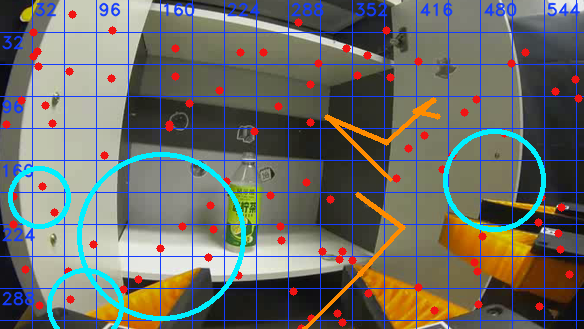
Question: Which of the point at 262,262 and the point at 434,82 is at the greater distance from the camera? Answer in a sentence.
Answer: Ranking the point at 262,262 and the point at 434,82 by depth, the farther comes out as the point at 262,262.

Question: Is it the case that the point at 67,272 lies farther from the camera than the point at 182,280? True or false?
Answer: true

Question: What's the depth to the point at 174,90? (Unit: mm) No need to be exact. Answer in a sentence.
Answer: The point at 174,90 appears at a camera distance of 598 millimetres.

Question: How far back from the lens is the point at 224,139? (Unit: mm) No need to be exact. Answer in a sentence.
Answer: From where the picture was taken, the point at 224,139 is about 654 millimetres away.

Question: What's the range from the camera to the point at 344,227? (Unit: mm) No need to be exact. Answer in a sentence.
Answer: The distance between the lens and the point at 344,227 is 663 millimetres.

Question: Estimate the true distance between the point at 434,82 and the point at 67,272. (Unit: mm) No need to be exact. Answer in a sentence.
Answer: distance from the point at 434,82 to the point at 67,272 is roughly 578 millimetres

